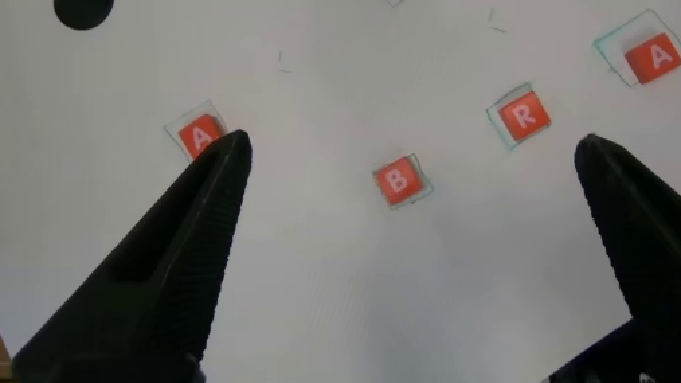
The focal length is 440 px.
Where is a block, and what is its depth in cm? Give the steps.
Pixel: (654, 58)
Opposite edges: (633, 69), (674, 47)
Apparent size = sqrt((674 - 633)^2 + (69 - 47)^2) = 47 px
Actual size: about 3.5 cm
Depth = focal length * actual size / apparent size = 440 * 3.5 / 47 = 32.8 cm
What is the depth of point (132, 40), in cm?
39.1
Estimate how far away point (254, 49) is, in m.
0.383
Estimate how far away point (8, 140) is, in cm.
39.4
